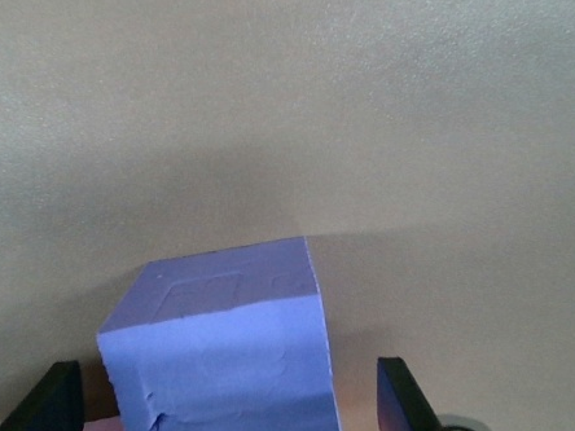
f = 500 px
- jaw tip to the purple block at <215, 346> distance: 0.037m.
